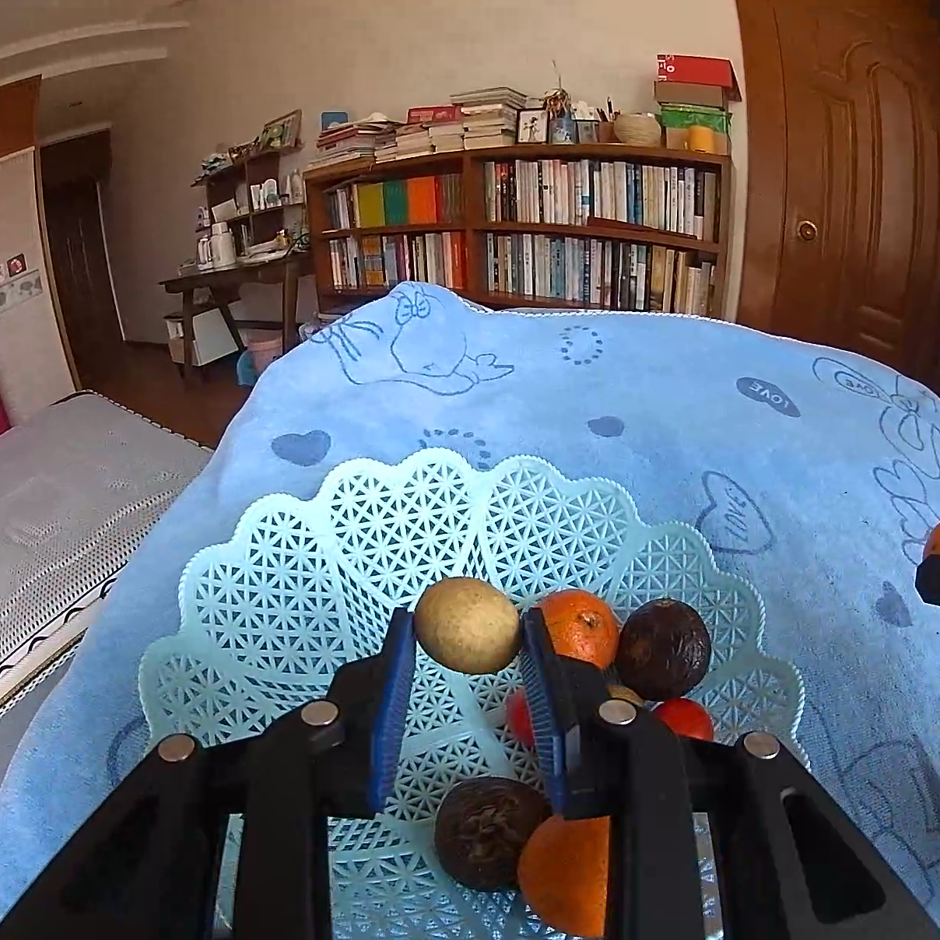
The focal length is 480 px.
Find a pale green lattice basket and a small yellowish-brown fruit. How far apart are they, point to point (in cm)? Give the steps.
Pale green lattice basket: pixel (282, 585), depth: about 18.1 cm
Small yellowish-brown fruit: pixel (465, 626), depth: about 11.1 cm
Gap in the image plane: about 7.3 cm
Depth gap = 18.1 - 11.1 = 7.0 cm
Straight-line distance = sqrt(gap in the image plane^2 + depth gap^2) = sqrt(7.3^2 + 7.0^2) = 10.1 cm
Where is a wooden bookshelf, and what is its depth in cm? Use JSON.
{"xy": [525, 226], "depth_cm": 134.6}
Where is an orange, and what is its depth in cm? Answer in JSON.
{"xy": [566, 876], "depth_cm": 8.6}
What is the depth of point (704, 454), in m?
0.323
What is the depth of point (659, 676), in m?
0.155
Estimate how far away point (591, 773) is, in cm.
6.6
